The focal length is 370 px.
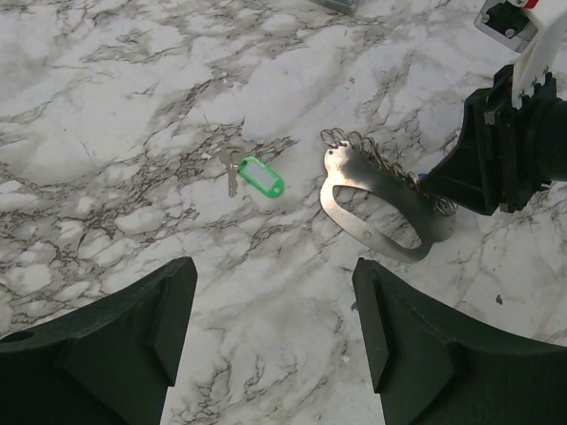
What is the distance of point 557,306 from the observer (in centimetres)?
37.3

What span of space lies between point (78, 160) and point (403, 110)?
332mm

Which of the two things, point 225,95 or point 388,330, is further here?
point 225,95

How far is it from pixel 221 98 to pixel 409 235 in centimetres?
23.2

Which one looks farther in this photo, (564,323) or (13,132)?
(564,323)

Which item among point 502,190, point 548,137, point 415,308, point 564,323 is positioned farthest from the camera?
point 564,323

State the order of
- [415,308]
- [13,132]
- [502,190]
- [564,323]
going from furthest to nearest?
1. [564,323]
2. [13,132]
3. [502,190]
4. [415,308]

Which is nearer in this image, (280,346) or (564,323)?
(280,346)

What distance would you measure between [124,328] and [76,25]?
0.392m

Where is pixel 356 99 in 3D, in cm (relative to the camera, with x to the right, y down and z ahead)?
(8.0, -12.3, 40.7)

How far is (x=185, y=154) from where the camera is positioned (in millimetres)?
351

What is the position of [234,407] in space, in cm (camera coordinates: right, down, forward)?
(-3.9, 15.5, 29.1)

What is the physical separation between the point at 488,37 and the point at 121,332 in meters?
0.556

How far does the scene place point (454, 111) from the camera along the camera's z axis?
0.428 m

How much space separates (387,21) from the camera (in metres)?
0.453

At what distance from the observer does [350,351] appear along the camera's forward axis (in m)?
0.321

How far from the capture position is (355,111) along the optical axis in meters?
0.401

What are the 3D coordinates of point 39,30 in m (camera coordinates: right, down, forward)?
(-0.234, -0.174, 0.364)

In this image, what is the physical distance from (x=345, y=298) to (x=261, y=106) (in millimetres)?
207

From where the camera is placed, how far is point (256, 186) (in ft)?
1.152

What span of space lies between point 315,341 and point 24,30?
0.398 metres

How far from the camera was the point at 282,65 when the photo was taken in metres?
0.403

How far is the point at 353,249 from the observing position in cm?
35.2
